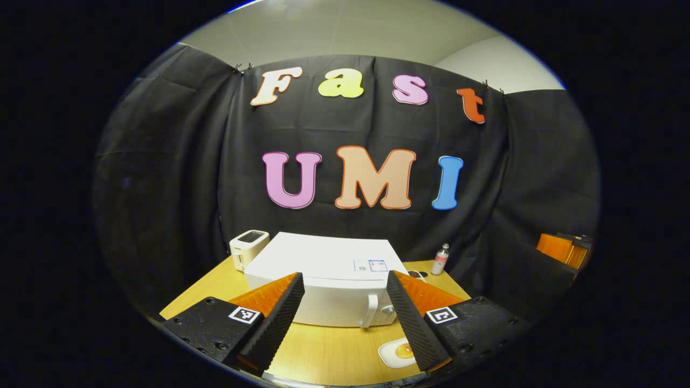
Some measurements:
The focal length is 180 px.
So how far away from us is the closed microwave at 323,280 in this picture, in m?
Estimated at 0.316 m.
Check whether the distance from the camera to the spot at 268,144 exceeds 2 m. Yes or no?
No
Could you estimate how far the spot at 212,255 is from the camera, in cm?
Roughly 75.0 cm from the viewpoint.
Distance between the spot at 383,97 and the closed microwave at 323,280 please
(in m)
approx 0.851 m
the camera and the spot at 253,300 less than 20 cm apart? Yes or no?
Yes
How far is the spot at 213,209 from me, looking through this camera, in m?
The spot at 213,209 sits about 0.774 m away.
